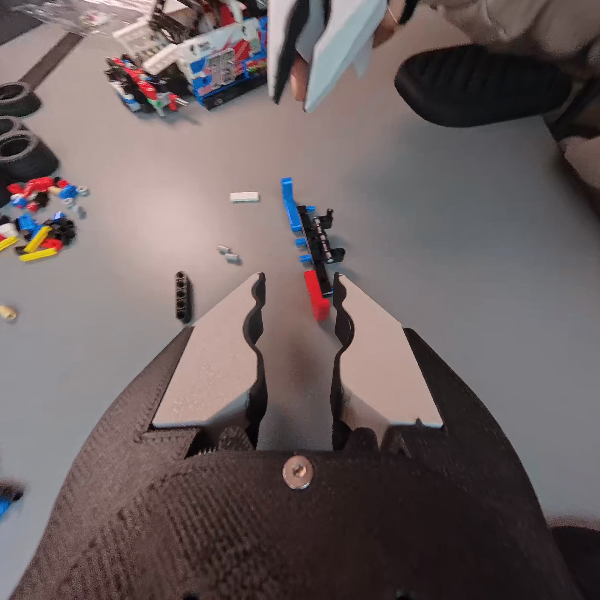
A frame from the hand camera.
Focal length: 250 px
In the real scene, the surface at (313,382) and the surface at (406,352) are separated by 87mm, point to point.
In the real scene, the surface at (421,228) and the surface at (386,133) are separated by 128mm, point to point.
In the real scene, the surface at (190,401) and the surface at (567,54) are separated by 438mm, point to point.
Given the surface at (386,133) and the surface at (421,228), the farther one from the lens is the surface at (386,133).
